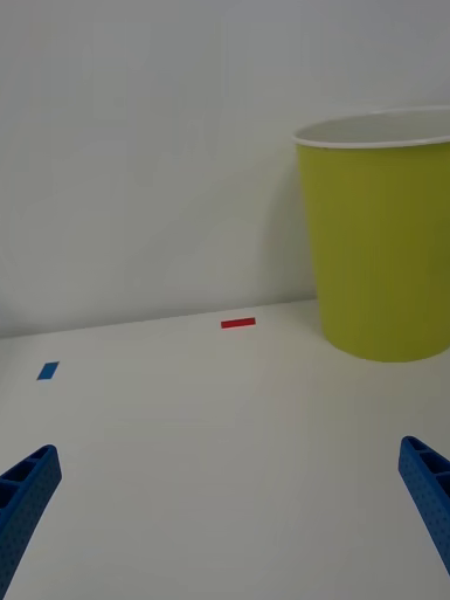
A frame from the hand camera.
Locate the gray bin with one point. not in view
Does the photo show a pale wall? yes
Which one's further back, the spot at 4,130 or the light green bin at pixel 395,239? the spot at 4,130
